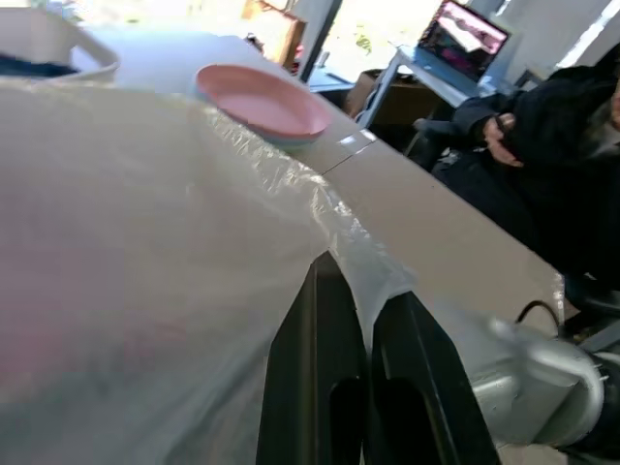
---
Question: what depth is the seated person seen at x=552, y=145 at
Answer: 0.841 m.

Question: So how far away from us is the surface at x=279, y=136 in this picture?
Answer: 0.497 m.

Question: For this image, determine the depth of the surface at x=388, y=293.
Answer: 0.075 m.

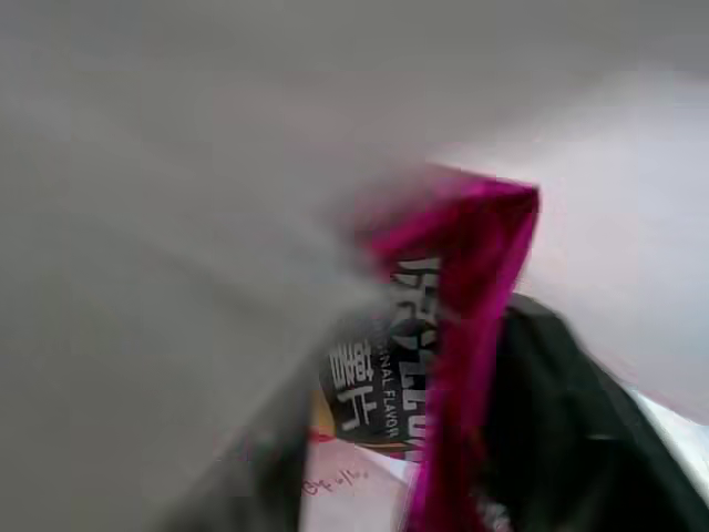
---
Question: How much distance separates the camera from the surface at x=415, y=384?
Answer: 0.085 m.

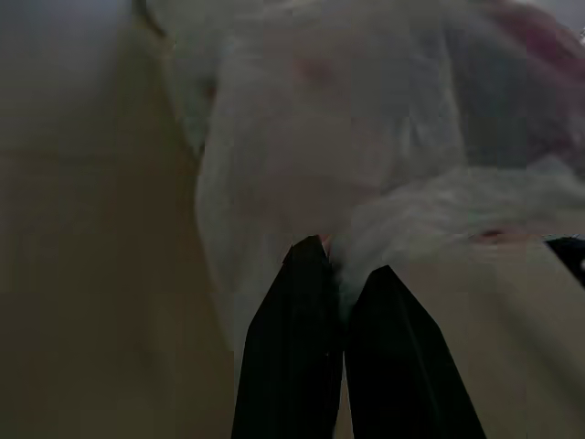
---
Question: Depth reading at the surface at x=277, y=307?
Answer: 0.067 m.

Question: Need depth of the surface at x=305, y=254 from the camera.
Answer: 0.076 m.

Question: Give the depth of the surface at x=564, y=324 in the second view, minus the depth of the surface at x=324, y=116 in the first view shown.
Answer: -0.522 m.

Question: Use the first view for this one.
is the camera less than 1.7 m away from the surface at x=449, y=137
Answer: Yes.

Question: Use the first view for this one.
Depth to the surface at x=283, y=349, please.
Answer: 0.065 m.

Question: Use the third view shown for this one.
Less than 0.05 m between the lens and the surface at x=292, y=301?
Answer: No.

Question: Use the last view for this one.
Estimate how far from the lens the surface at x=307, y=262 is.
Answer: 0.074 m.

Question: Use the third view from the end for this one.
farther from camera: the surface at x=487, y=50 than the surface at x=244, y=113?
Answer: Yes.

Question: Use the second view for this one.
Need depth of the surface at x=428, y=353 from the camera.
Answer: 0.081 m.

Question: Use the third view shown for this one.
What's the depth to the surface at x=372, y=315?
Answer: 0.068 m.

